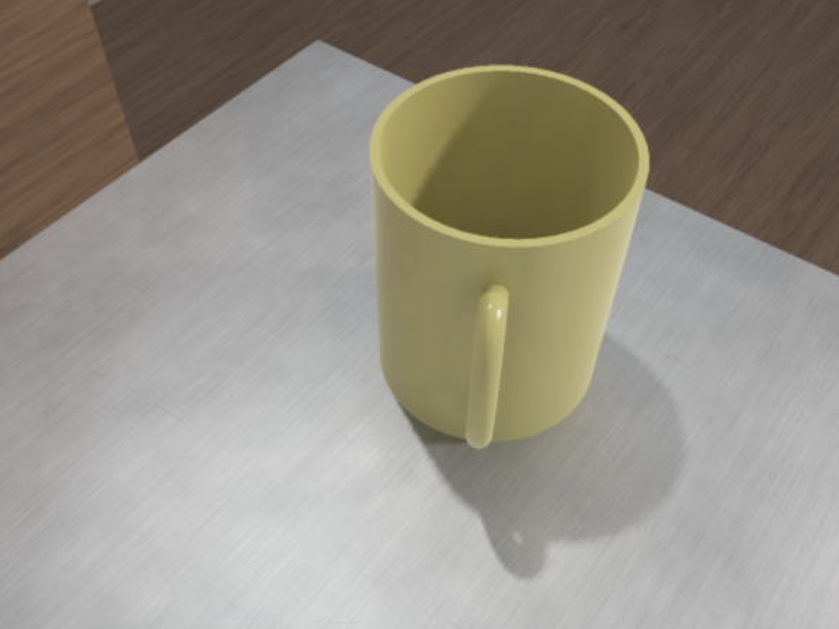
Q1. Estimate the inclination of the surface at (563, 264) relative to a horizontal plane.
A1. about 90°

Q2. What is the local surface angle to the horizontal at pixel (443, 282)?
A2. about 90°

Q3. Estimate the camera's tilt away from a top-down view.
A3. about 40°

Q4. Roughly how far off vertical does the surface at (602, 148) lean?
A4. about 0°

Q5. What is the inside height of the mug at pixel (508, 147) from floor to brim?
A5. about 116 millimetres

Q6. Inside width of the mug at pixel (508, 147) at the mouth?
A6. about 92 millimetres

